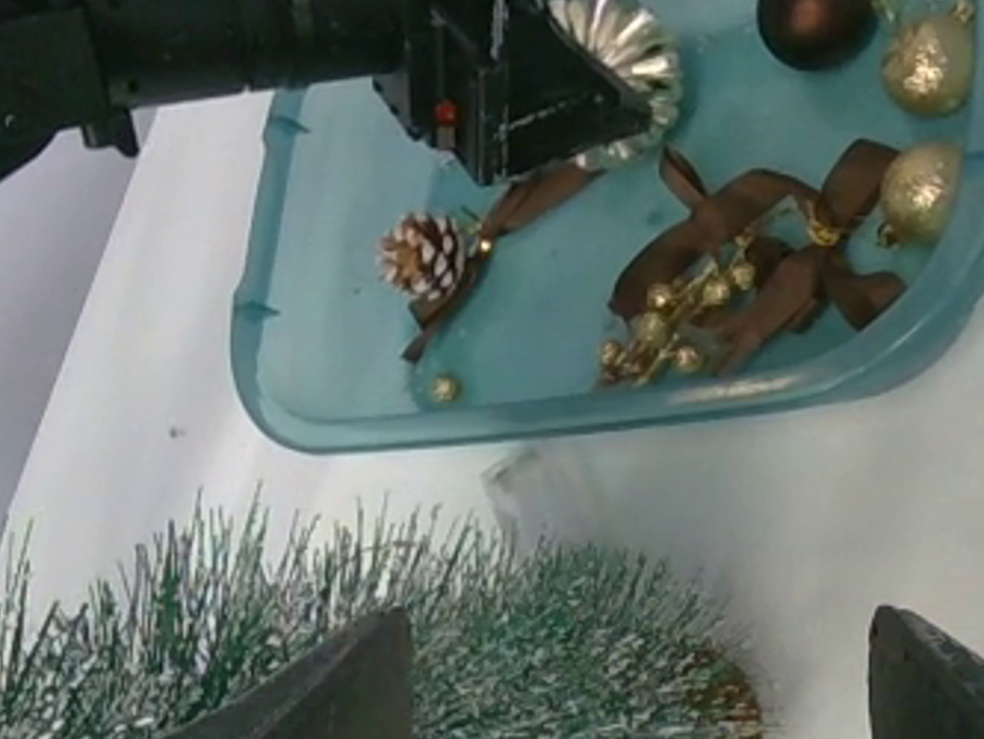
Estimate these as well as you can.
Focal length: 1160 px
In image terms, the vertical direction the gold ball near x=923, y=178 must move to reach the dark brown ball near x=814, y=1 is up.
Which way the pine cone moves to reach the gold ball near x=923, y=178, left or right in the image: right.
As the camera sees it, getting the dark brown ball near x=814, y=1 to the pine cone near x=418, y=258 takes a move of 17.9 cm left, 8.4 cm down and 9.6 cm forward.
